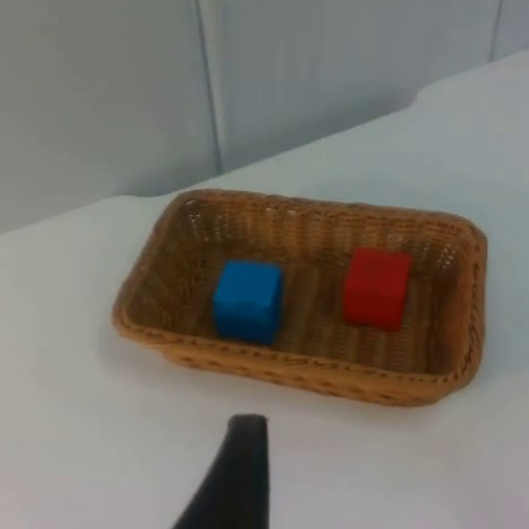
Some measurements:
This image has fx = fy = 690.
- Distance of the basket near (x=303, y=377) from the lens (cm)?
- about 56.3 cm
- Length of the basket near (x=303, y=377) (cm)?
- about 29.4 cm
